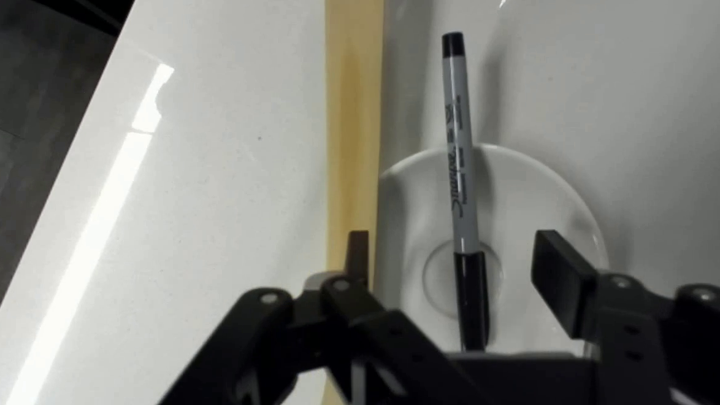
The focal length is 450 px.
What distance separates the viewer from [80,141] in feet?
0.704

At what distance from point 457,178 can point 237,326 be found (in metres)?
0.111

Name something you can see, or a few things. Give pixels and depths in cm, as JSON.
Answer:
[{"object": "small white dish", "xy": [547, 189], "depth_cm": 19.2}, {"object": "black pen", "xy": [460, 177], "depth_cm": 18.2}, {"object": "wooden spoon", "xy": [352, 127], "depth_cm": 17.9}]

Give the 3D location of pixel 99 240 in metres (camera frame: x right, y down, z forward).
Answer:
(-0.121, 0.018, 0.214)

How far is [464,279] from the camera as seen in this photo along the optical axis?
18.7cm

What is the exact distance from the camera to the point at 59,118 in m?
1.098

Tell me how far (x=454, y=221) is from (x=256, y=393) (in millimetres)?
115

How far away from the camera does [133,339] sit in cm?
21.4

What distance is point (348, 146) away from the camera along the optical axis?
180 millimetres

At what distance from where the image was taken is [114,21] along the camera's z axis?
26.23 inches

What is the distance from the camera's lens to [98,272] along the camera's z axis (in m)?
0.214

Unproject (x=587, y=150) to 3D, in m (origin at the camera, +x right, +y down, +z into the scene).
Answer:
(0.104, -0.024, 0.202)

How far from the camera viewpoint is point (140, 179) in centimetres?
21.3

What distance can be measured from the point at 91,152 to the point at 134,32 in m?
0.060
